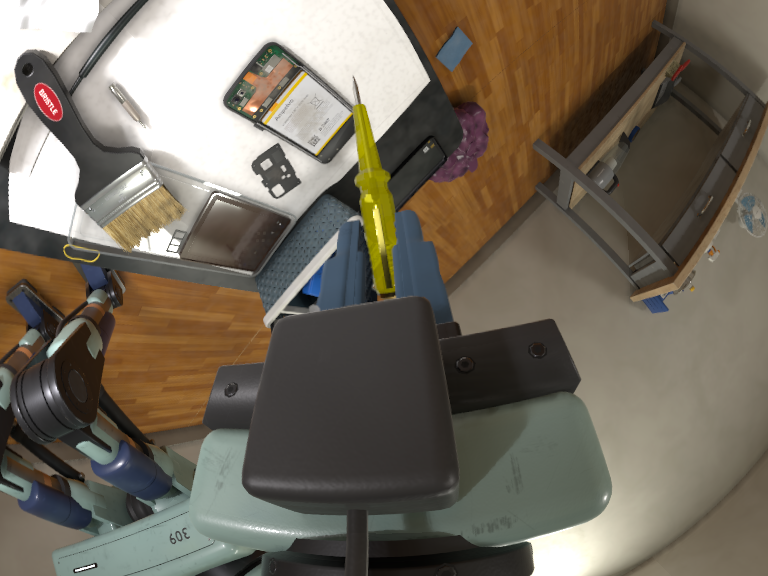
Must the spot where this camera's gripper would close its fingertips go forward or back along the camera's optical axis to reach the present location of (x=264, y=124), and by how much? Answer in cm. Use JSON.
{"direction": "forward", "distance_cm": 10.3}

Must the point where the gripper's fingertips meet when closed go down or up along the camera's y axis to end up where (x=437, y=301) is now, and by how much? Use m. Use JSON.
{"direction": "down", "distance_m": 0.029}

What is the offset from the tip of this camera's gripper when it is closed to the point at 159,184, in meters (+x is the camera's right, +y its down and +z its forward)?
(-0.197, -0.066, 0.059)

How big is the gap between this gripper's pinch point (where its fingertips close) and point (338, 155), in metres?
0.246

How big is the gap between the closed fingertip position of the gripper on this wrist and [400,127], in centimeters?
29.1

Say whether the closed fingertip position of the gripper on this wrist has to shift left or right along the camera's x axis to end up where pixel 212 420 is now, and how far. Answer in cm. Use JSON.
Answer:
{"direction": "left", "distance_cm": 4.4}

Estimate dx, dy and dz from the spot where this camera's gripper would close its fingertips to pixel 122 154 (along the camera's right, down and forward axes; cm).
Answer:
(-20.5, -8.0, 1.3)

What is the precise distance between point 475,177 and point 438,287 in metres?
1.172

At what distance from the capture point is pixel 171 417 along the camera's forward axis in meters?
1.065

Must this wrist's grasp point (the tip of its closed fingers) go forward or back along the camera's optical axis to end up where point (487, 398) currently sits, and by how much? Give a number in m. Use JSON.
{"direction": "back", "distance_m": 0.096}

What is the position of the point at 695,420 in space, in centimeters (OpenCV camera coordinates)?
(183.7, 78.2, 106.0)

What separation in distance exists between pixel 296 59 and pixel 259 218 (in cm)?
18.8

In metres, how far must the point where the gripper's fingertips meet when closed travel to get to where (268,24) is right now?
0.219

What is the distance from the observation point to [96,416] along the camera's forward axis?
0.696 ft

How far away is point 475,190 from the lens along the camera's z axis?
4.002ft

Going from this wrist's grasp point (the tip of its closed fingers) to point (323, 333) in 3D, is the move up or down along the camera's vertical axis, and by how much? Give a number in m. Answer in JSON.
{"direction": "down", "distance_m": 0.033}

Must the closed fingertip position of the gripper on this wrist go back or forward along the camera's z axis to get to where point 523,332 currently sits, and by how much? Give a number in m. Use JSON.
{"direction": "back", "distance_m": 0.086}

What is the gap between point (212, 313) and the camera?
806 millimetres

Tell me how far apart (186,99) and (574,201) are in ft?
5.784

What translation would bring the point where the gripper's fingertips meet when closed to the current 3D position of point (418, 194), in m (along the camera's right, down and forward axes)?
(0.115, -0.285, 0.845)
